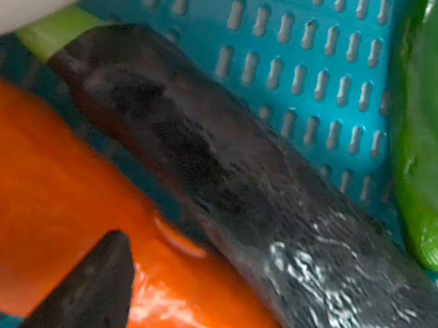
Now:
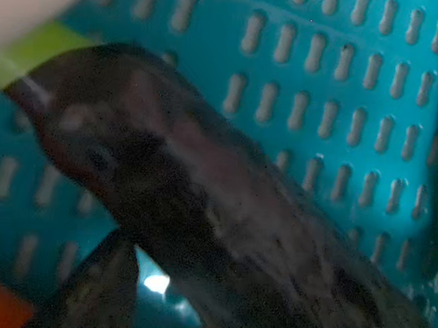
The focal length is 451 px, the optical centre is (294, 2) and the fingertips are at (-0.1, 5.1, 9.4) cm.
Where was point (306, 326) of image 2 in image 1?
[282, 211]
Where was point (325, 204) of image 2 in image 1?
[299, 146]
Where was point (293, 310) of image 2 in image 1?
[271, 201]
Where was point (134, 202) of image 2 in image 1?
[151, 131]
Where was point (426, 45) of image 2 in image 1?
[373, 19]
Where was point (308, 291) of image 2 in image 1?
[281, 187]
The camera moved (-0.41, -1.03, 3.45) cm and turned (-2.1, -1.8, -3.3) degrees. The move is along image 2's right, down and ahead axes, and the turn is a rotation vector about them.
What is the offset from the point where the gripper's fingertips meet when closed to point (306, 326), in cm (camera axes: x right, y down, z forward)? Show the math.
Match in image 1: (282, 211)
Lens distortion: small
With the camera's turn undone = (282, 211) rotated by (2.1, 1.8, 3.3) degrees = (285, 190)
Parallax in y = 190 − 326 = -136 px
Pixels from centre = 190 − 2 = 188 px
Depth = (focal length × move down − pixels from centre × move ahead) ÷ parallax = (451 × (-1.03) − 188 × 3.45) ÷ (-136) = (-464.53 − 648.6) ÷ (-136) = -1113.13 ÷ (-136) = 8.2 cm
Right of the camera ≈ 0.2 cm
Down from the camera ≈ 5.5 cm
Offset = (right, down, depth) − fingertips = (0.2, 5.5, 8.2) − (-0.1, 5.1, 9.4) = (0.3, 0.4, -1.2) cm
Between the fingers? yes
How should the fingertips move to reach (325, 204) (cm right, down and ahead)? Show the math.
Match in image 1: (299, 146)
Lens distortion: small
With the camera's turn undone = (299, 146) rotated by (2.1, 1.8, 3.3) degrees = (305, 129)
Parallax in y = 129 − 204 = -75 px
Pixels from centre = 129 − 2 = 127 px
Depth = (focal length × move down − pixels from centre × move ahead) ÷ parallax = (451 × (-1.03) − 127 × 3.45) ÷ (-75) = (-464.53 − 438.15) ÷ (-75) = -902.68 ÷ (-75) = 12.0 cm
Right of the camera ≈ 0.8 cm
Down from the camera ≈ 5.0 cm
Offset = (right, down, depth) − fingertips = (0.8, 5.0, 12.0) − (-0.1, 5.1, 9.4) = (0.9, -0.1, 2.6) cm
Between the fingers? no
